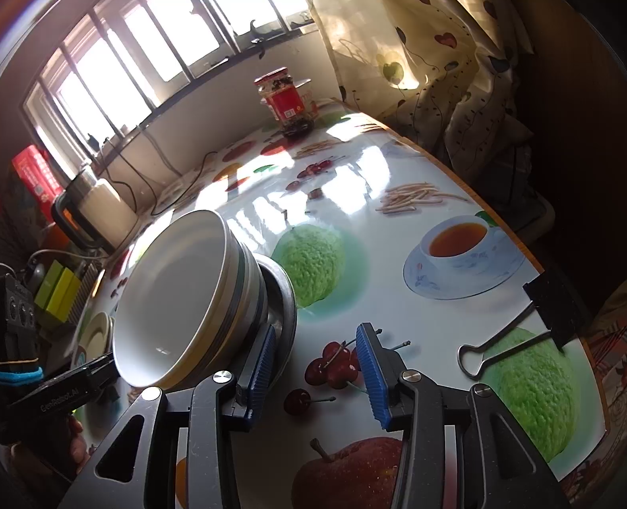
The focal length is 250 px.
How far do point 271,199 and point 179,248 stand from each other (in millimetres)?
161

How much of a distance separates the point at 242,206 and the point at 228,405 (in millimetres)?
286

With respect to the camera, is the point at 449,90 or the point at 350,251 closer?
the point at 350,251

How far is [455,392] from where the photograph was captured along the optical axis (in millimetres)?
66

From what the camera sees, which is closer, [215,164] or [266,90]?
[266,90]

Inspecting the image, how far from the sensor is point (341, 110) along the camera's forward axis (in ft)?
1.441

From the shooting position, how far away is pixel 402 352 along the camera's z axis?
129 millimetres

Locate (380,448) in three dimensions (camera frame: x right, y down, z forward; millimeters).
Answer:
(36, 103, 97)

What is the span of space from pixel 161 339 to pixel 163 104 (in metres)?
0.669

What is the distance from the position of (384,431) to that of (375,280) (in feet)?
0.334

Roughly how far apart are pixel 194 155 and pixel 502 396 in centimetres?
77.7

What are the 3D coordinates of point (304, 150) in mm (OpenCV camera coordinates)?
(-13, -165, 363)

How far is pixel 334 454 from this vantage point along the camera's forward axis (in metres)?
0.103

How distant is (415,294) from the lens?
0.150 metres

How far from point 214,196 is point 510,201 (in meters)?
0.661

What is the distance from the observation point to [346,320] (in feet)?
0.522

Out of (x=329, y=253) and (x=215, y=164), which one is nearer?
(x=329, y=253)

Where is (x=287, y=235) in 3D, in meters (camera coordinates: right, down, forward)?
(-0.026, -0.019, 0.239)

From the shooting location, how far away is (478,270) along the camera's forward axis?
0.139 metres

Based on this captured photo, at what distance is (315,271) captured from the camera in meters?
0.196

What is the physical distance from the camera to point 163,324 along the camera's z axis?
0.444 feet

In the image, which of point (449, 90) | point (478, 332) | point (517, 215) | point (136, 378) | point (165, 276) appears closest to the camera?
point (136, 378)

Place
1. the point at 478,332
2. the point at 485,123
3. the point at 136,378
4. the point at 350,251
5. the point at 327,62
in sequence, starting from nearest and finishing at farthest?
the point at 136,378, the point at 478,332, the point at 350,251, the point at 485,123, the point at 327,62
